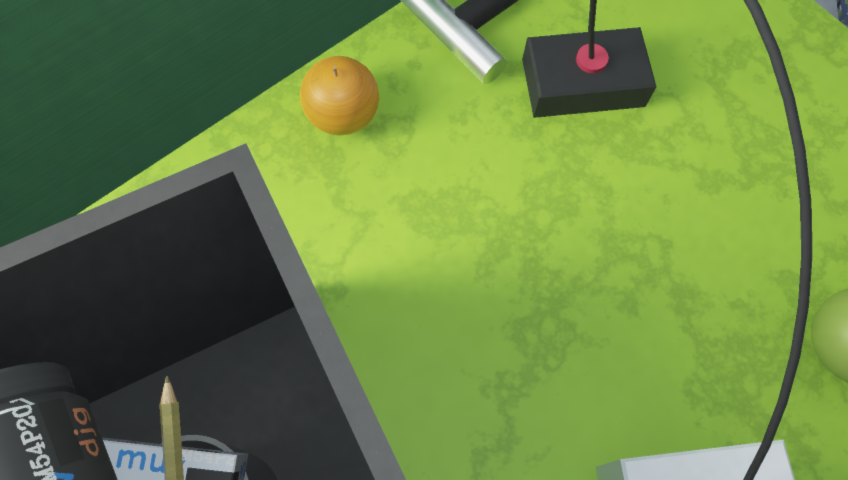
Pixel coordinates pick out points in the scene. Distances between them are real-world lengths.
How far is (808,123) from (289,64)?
0.628m

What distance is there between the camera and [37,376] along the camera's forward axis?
1.046 feet

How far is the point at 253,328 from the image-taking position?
528 mm

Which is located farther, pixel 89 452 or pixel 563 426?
pixel 563 426

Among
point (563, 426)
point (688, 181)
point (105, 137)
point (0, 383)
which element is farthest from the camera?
point (105, 137)

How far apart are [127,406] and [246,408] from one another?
8.3cm

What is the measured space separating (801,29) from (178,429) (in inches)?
23.47

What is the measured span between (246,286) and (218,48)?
1.563ft

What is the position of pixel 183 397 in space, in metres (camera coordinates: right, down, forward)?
(-0.169, 0.111, 0.510)

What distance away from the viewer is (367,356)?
52.5 centimetres

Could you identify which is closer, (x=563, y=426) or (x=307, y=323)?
(x=307, y=323)

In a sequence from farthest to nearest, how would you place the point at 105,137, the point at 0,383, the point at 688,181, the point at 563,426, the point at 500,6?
the point at 105,137, the point at 500,6, the point at 688,181, the point at 563,426, the point at 0,383

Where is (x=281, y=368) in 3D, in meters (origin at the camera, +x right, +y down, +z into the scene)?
(-0.102, 0.092, 0.518)

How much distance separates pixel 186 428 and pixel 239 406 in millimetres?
38

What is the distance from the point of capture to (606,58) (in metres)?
0.572

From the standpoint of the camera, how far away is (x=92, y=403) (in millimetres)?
508

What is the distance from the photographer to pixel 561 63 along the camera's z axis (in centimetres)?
57.6

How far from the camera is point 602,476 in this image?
48.1 centimetres

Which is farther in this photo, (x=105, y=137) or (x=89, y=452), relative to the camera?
(x=105, y=137)

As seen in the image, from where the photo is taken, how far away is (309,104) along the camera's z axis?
55.0 centimetres

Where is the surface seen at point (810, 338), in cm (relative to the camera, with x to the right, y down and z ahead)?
(28.4, 7.2, 53.2)

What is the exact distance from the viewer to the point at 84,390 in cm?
48.2

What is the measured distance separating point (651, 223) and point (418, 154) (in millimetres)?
191
